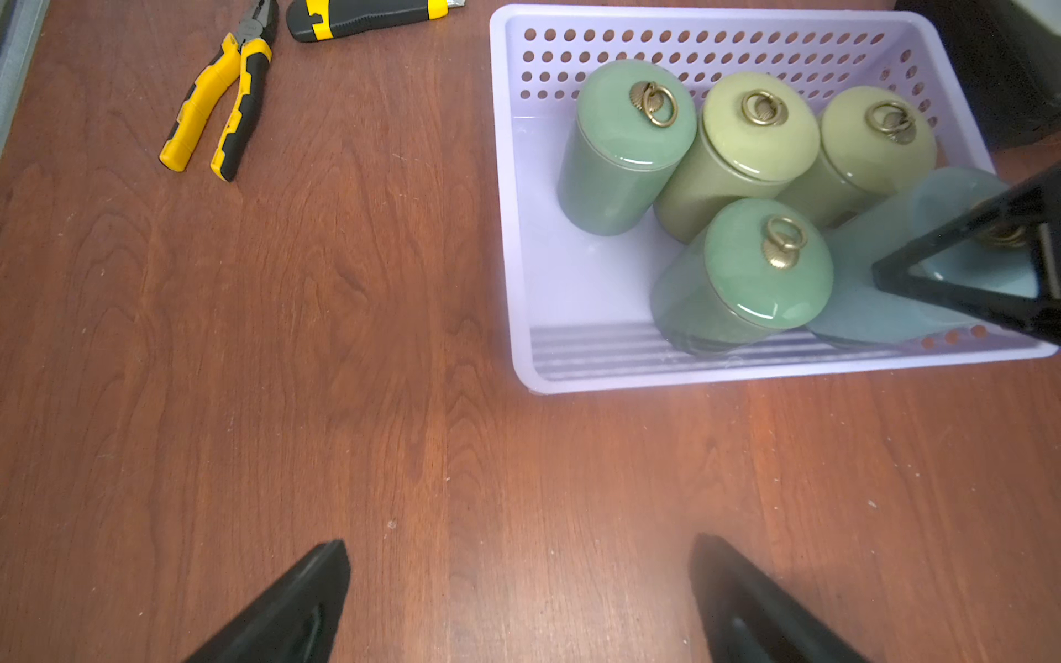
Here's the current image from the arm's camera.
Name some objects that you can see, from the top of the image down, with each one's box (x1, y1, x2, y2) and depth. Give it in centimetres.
yellow black pliers: [159, 0, 279, 182], 30.7 cm
lavender plastic basket: [490, 5, 1057, 393], 29.5 cm
green ceramic jar: [558, 60, 696, 235], 23.2 cm
green ceramic jar: [654, 72, 820, 243], 23.5 cm
green ceramic jar: [777, 86, 937, 229], 24.2 cm
green ceramic jar: [651, 198, 833, 354], 21.2 cm

